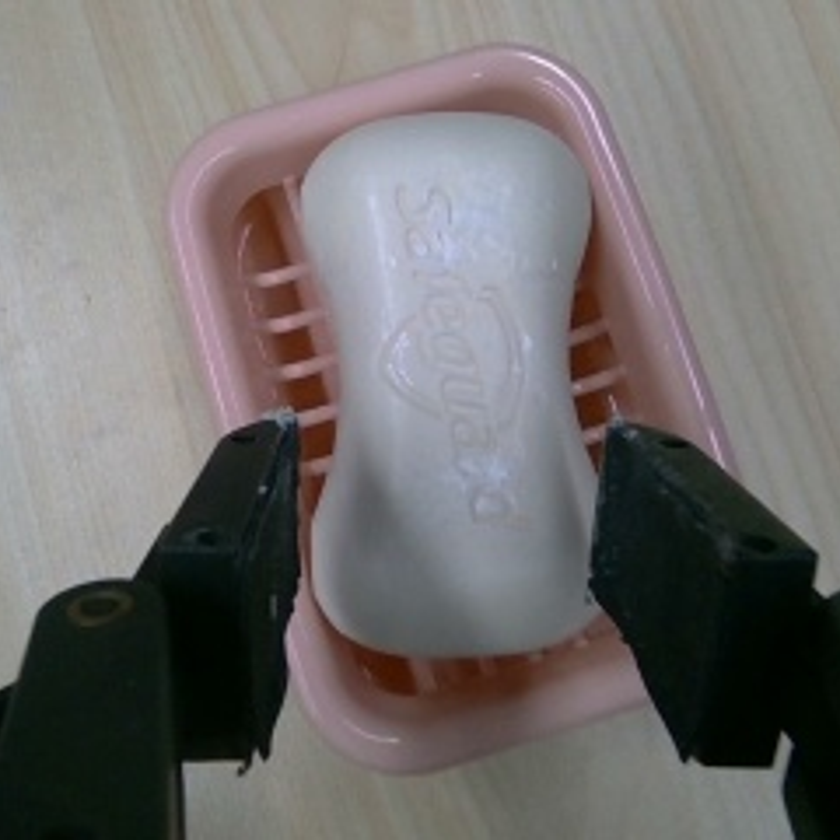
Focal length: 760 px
1. The pink soap dish at <414, 715> and the white soap bar at <442, 194>: distance? Answer in a sentence.
The Euclidean distance from the pink soap dish at <414, 715> to the white soap bar at <442, 194> measures 8.6 cm.
2. Is the breadth of the white soap bar at <442, 194> smaller than 5 cm? Reply YES or NO.
YES.
3. What's your best estimate of how long the white soap bar at <442, 194> is? Answer in a sentence.
Based on the photo, the length of the white soap bar at <442, 194> is estimated at 8.9 cm.
